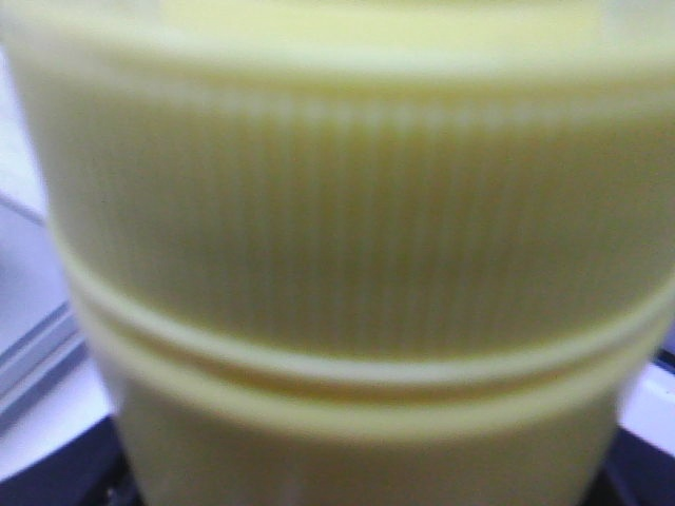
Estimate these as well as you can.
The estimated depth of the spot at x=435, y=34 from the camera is 17.3 centimetres.
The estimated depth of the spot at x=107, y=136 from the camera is 15.9 centimetres.
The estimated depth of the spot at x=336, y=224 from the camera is 12.4 centimetres.
